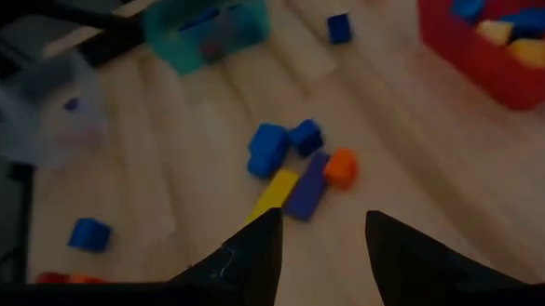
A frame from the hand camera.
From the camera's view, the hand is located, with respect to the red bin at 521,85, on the left.
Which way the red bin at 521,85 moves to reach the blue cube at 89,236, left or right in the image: left.
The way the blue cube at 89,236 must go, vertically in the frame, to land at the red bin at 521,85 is up.
